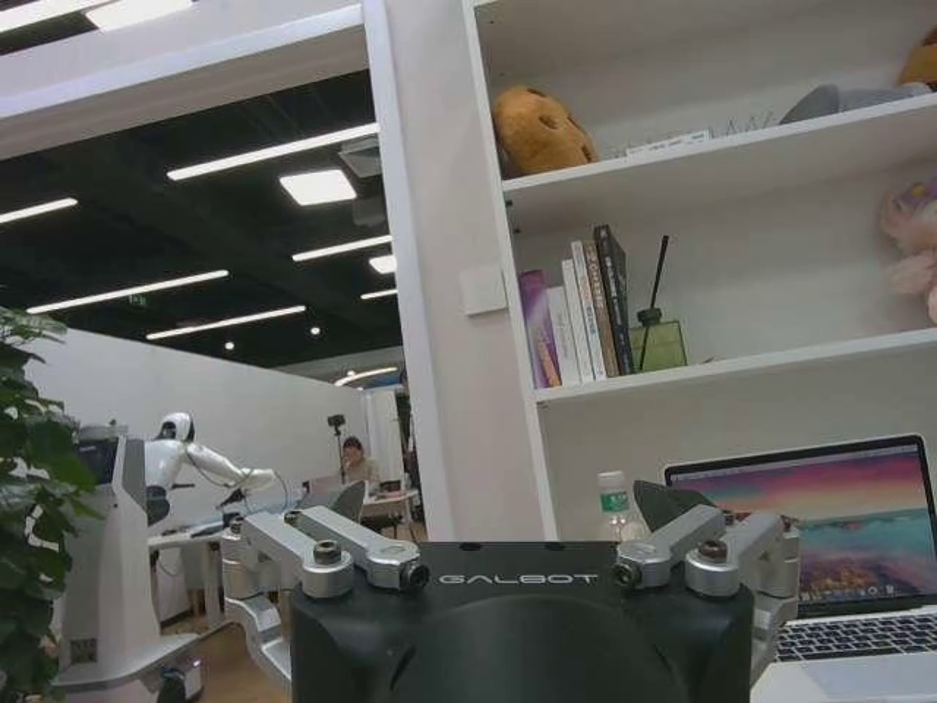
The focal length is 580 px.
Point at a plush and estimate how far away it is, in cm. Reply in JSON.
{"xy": [542, 138], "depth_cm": 93.6}
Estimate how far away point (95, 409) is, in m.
3.856
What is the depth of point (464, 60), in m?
1.236
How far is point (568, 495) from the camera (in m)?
1.082
